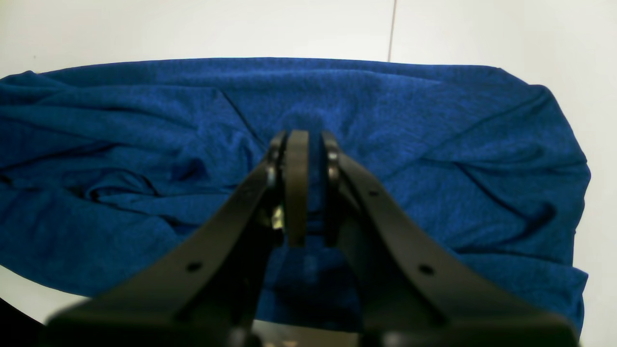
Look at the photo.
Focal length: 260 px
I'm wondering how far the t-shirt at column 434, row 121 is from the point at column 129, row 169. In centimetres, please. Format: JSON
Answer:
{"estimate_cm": 18.7}
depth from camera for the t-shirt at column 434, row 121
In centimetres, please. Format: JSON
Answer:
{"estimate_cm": 14.6}
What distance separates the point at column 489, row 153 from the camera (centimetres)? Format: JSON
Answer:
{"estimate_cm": 14.1}
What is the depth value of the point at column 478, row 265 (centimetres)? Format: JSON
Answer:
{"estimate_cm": 13.7}
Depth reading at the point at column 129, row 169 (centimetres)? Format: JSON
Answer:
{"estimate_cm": 16.8}
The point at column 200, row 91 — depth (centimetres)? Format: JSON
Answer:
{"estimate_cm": 16.7}
